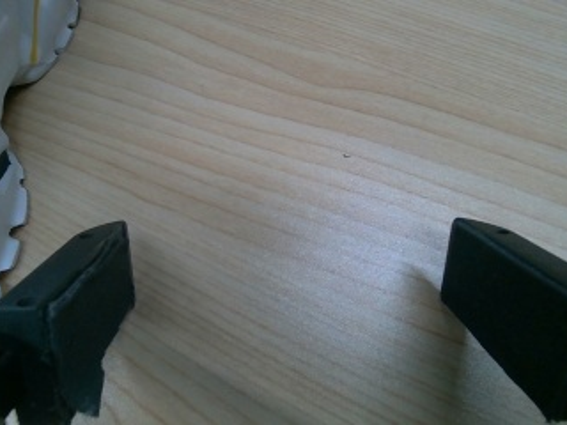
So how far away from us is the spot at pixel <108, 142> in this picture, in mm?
roughly 122 mm
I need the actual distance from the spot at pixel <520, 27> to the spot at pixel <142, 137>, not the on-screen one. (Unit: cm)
roughly 15.2 cm
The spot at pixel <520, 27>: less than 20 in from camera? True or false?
true
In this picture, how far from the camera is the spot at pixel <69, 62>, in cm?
roughly 13.8 cm
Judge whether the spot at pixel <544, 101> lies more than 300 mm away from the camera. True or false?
false
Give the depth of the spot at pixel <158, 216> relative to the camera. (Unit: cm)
roughly 11.1 cm
